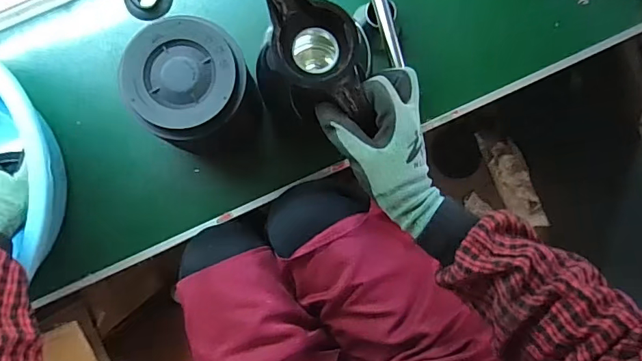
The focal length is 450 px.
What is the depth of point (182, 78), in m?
0.459
